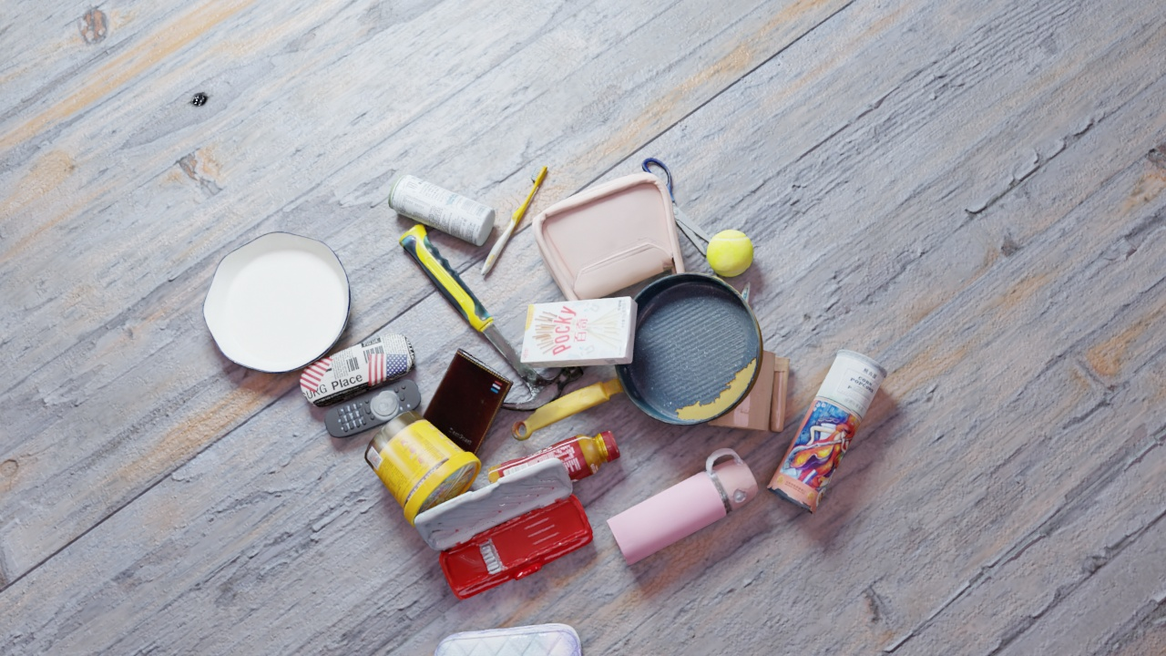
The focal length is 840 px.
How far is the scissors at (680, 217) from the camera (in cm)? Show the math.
Opposite edges: (647, 157), (706, 253)
Real span parallel to the image plane ≈ 16.4 cm
Apparent span = √((706 - 647)² + (253 - 157)²) = 113 px
Distance = focal length · real span / apparent span = 840 · 16.4 / 113 = 121.9 cm
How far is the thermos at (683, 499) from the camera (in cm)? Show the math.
Opposite edges: (617, 545), (749, 467)
Real span parallel to the image plane ≈ 20.0 cm
Apparent span = √((749 - 617)² + (545 - 467)²) = 153 px
Distance = focal length · real span / apparent span = 840 · 20.0 / 153 = 109.8 cm
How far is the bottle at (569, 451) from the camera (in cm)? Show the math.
Opposite edges: (490, 481), (614, 436)
Real span parallel to the image plane ≈ 17.6 cm
Apparent span = √((614 - 490)² + (481 - 436)²) = 132 px
Distance = focal length · real span / apparent span = 840 · 17.6 / 132 = 112.0 cm
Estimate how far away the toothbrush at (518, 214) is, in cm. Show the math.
Opposite edges: (547, 166), (482, 275)
Real span parallel to the image plane ≈ 18.5 cm
Apparent span = √((547 - 482)² + (275 - 166)²) = 127 px
Distance = focal length · real span / apparent span = 840 · 18.5 / 127 = 122.4 cm
